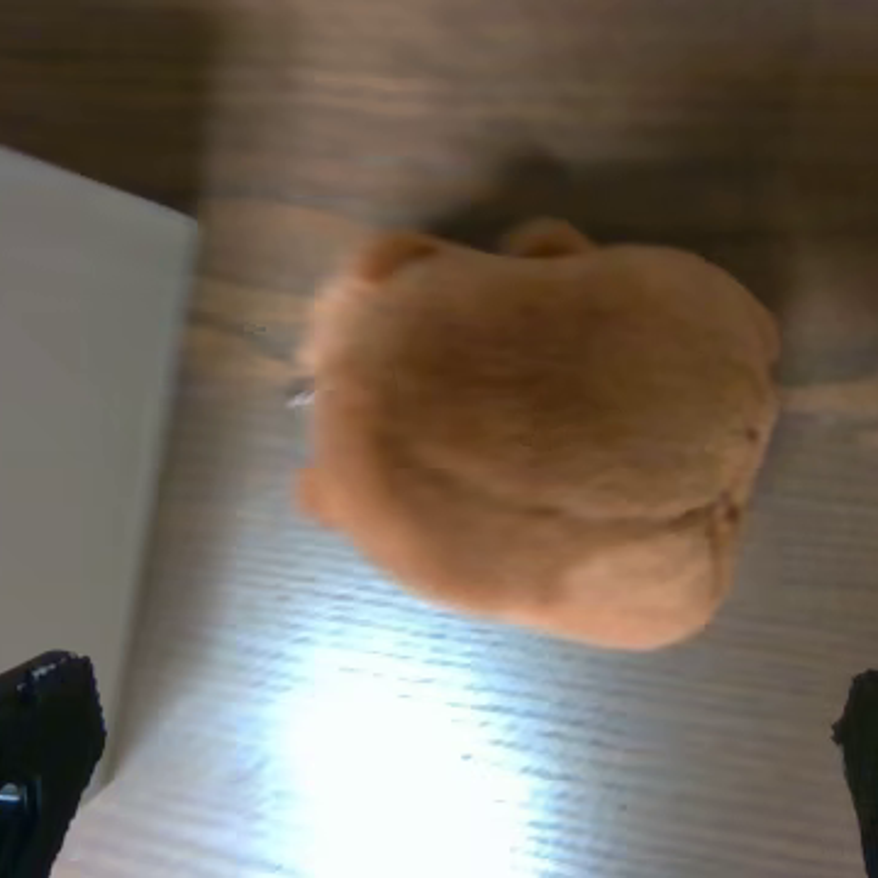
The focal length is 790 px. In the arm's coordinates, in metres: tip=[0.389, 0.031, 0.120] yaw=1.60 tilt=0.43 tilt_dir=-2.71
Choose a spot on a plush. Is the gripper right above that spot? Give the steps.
Plush: at (479, 345)
Spot straight below the gripper: (547, 544)
Error right in the picture ~ -0.010 m
Error up in the picture ~ 0.050 m
Picture right, in the arm's axes = (cos(yaw), sin(yaw)) = (cos(1.60), sin(1.60)) = (-0.029, 1.000)
Picture up, in the arm's axes = (-sin(yaw), cos(yaw)) = (-1.000, -0.029)
Move = error right * picture right + error up * picture up = -0.010 * (-0.029, 1.000) + 0.050 * (-1.000, -0.029) = (-0.050, -0.011) m
Target = tip + move = (0.389, 0.031) + (-0.050, -0.011) = (0.339, 0.020) m
Length of the move = sqrt((-0.050)**2 + (-0.011)**2) = 0.051 m
Lined up (within 0.02 m)? 0.051 >= 0.02, so no
